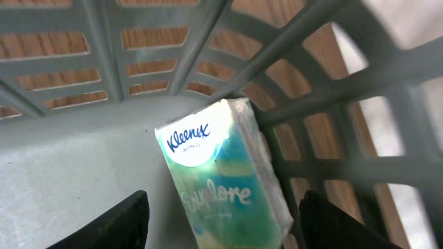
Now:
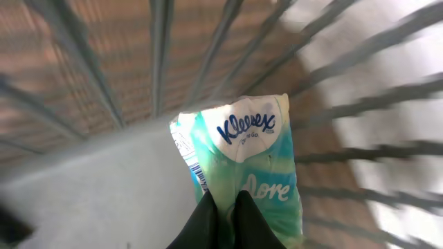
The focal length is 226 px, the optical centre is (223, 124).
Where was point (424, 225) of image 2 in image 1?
out of view
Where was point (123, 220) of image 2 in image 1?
out of view
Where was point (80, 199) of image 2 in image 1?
out of view
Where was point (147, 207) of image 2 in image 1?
out of view
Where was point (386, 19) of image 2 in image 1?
out of view
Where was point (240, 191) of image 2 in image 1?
on the gripper
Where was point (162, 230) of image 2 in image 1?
out of view
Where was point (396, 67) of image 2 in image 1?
out of view
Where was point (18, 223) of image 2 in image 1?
out of view
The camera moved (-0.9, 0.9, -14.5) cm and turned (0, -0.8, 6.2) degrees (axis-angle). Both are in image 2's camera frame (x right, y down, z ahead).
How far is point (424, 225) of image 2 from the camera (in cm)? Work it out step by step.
Same point in image 1: out of view, so can't triangulate
Depth: about 15.0 cm
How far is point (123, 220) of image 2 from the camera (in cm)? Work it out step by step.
Same point in image 1: out of view, so can't triangulate
Depth: about 23.0 cm
